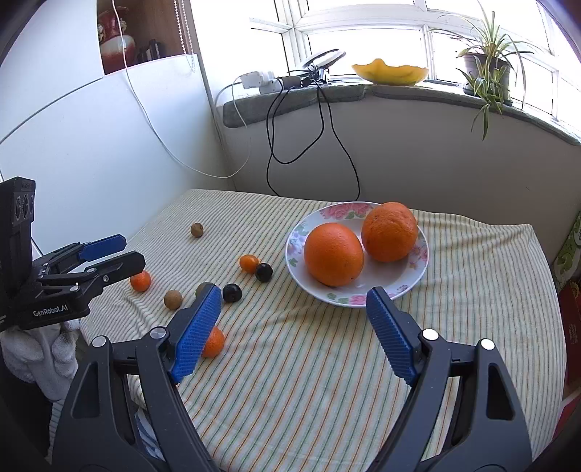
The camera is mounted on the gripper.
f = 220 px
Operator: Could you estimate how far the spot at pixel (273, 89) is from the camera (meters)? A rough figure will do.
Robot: 0.52
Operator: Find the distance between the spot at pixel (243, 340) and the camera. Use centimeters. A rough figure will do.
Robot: 22
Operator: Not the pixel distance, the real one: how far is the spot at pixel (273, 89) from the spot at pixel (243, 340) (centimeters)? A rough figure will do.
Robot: 59
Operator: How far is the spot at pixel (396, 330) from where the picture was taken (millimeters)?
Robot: 74
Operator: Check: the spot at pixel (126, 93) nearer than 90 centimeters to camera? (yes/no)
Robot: yes
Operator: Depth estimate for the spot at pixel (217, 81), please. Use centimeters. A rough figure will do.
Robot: 57
